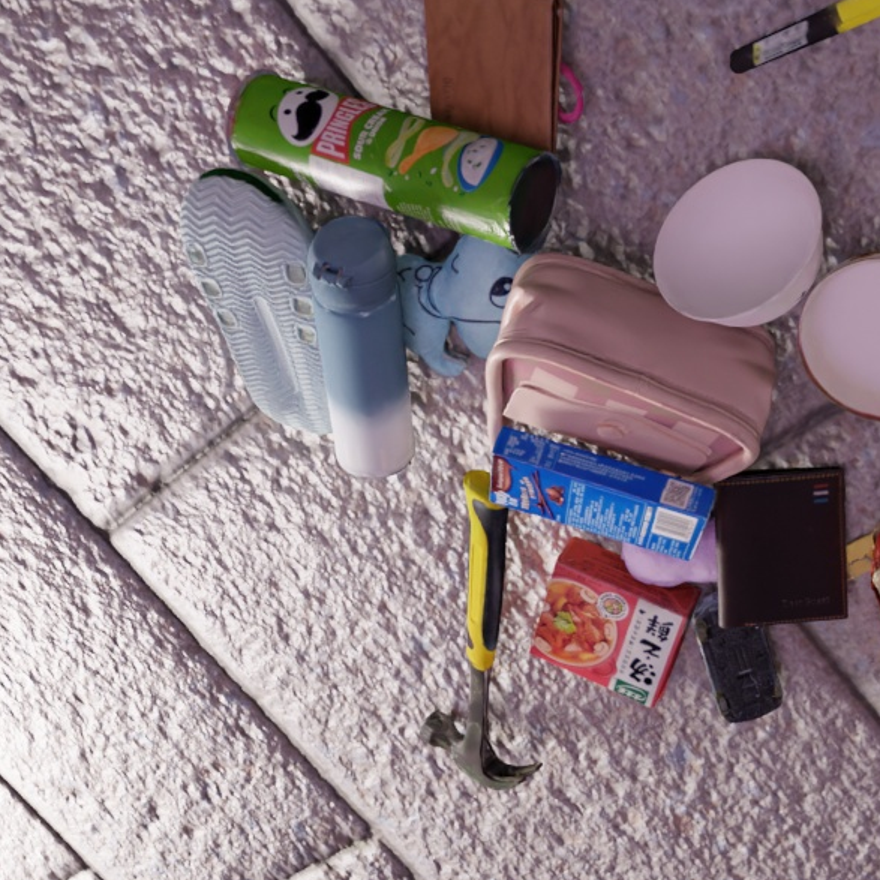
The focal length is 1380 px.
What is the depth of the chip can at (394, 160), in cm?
94.2
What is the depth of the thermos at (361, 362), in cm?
101.4
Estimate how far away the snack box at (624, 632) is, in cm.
111.0
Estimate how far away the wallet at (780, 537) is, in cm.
101.1
